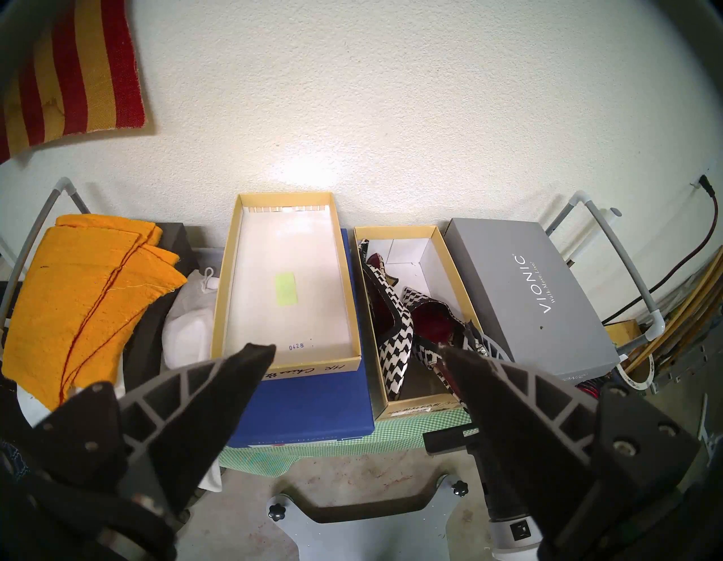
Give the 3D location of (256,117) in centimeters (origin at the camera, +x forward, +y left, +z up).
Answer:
(33.7, 13.5, 21.2)

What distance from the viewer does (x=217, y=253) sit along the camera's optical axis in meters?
0.48

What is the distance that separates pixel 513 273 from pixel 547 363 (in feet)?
0.46

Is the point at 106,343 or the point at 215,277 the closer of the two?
the point at 106,343

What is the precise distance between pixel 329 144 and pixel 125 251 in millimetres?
306

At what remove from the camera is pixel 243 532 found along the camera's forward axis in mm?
849

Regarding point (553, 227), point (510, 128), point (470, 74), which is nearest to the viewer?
point (470, 74)

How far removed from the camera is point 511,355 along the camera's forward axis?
31.1cm

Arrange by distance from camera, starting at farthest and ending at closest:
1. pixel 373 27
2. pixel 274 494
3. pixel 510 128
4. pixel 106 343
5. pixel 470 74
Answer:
pixel 274 494 → pixel 510 128 → pixel 470 74 → pixel 373 27 → pixel 106 343

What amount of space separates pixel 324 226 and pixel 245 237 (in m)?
0.12

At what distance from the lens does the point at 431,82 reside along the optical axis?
0.32 metres

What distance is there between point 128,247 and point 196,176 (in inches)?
5.97

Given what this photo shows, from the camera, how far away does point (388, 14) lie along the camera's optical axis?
9.93 inches

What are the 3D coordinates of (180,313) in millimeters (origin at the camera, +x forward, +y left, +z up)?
(348, 241, -46)

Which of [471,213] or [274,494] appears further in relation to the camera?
[274,494]

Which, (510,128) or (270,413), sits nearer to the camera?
(270,413)

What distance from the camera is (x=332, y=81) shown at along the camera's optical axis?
0.31m

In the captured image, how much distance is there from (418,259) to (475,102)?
27.0 centimetres

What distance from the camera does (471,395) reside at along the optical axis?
0.09 m

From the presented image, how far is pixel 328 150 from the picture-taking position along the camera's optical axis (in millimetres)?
388

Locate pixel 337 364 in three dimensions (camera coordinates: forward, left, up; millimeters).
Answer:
(279, 22, -87)

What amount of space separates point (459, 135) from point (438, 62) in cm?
11.2

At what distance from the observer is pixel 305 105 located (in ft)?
1.09
